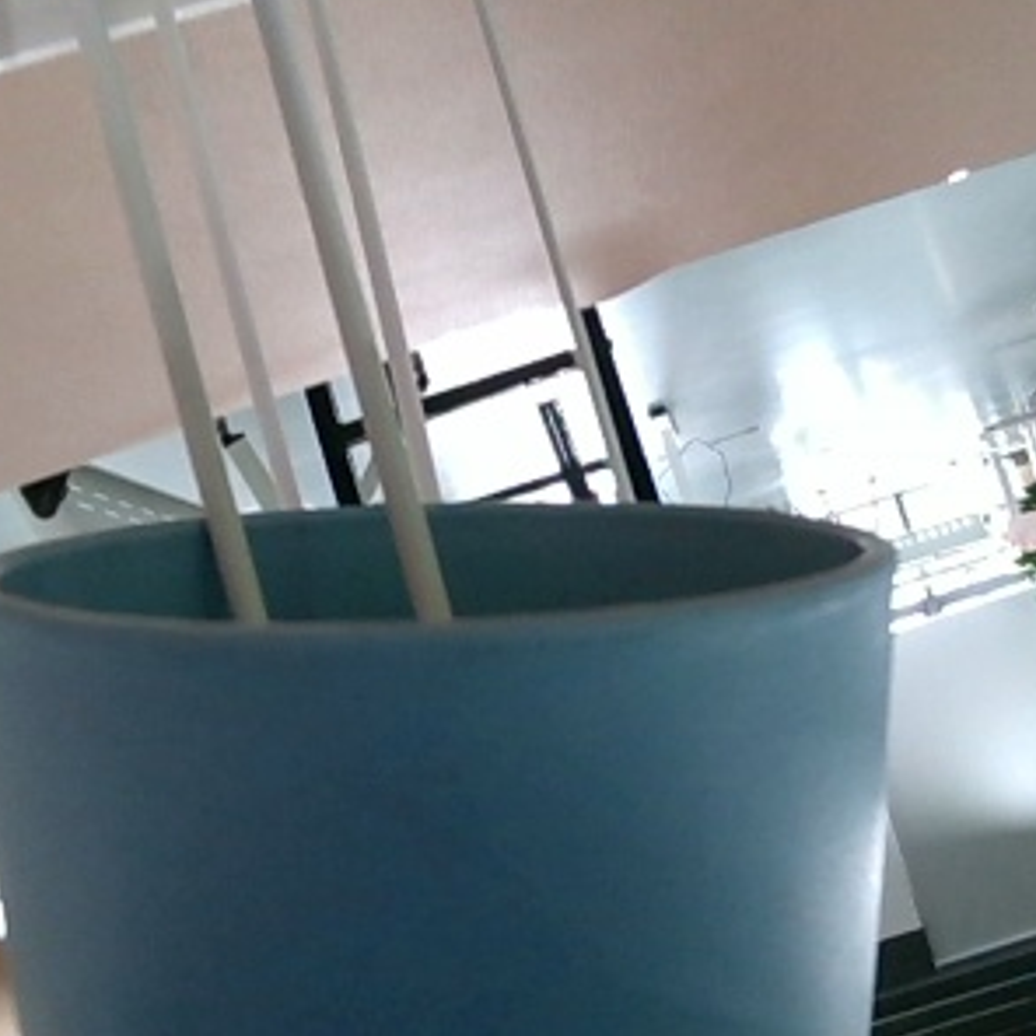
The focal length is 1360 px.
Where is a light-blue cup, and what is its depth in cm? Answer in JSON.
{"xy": [442, 950], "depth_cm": 8.5}
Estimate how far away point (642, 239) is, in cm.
49.5
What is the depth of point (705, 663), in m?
0.09
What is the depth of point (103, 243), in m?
0.36
